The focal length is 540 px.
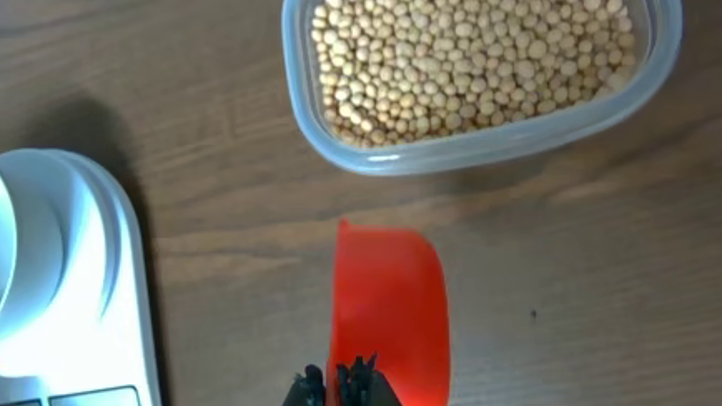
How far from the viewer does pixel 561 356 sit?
26.9 cm

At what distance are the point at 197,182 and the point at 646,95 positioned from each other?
247 millimetres

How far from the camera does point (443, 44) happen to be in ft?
0.832

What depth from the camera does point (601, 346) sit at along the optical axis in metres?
0.266

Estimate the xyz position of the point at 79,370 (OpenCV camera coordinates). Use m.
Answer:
(-0.172, 0.102, 0.312)

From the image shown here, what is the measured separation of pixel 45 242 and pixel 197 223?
0.086m

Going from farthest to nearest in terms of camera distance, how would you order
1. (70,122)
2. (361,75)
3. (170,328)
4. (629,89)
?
(70,122), (170,328), (361,75), (629,89)

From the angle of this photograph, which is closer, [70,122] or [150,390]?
[150,390]

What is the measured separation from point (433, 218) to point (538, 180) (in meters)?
0.057

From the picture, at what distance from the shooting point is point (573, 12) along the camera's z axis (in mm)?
248

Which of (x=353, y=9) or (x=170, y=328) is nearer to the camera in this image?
(x=353, y=9)

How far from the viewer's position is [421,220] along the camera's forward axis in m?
0.298

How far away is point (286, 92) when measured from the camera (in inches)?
13.04

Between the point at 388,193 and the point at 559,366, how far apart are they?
4.90 inches

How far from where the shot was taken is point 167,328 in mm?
326

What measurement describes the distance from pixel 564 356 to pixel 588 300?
30 mm

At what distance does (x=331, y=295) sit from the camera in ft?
0.996

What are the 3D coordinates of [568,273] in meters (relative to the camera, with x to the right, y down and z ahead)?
(0.103, 0.036, 0.275)

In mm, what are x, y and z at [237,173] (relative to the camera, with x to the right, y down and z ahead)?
(-77, -18, 331)

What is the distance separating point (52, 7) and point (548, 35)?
353 mm

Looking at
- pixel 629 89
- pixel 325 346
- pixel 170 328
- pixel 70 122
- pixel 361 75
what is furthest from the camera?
pixel 70 122

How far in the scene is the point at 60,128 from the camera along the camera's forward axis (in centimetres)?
37.3

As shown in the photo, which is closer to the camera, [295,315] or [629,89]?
[629,89]
